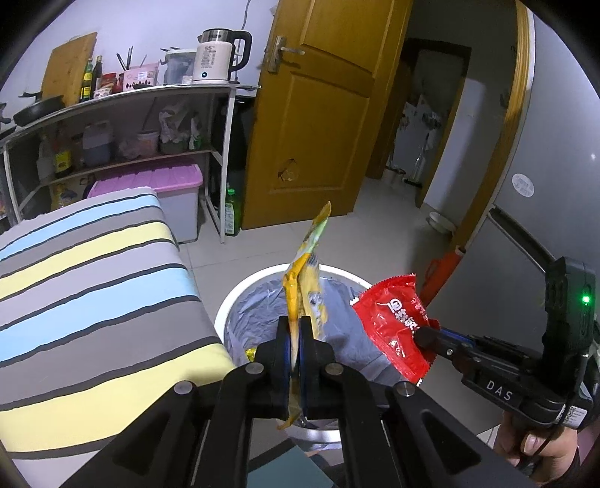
[request] how far away is the spot at 299,204 from the camera in this shot
In meters, please.
[reply] Roughly 1.29 metres.
[request] how far away is the spot at 143,93 from the camera in this shot
In meters, please.
[reply] Roughly 0.49 metres.
[request] how far away is the spot at 458,116 from the camera in this shot
In meters, please.
[reply] Roughly 1.48 metres.
[request] how far away is the spot at 319,179 from the camera in this shot
In meters, please.
[reply] Roughly 1.25 metres.
[request] how far away is the spot at 347,376 from the camera in this shot
In meters, please.
[reply] Roughly 0.07 metres.
[request] how far away is the spot at 362,138 from the camera in this shot
In meters, please.
[reply] Roughly 1.21 metres.
[request] The spot at 260,221 is how far from the camera, in meters?
[reply] That's 1.22 metres.
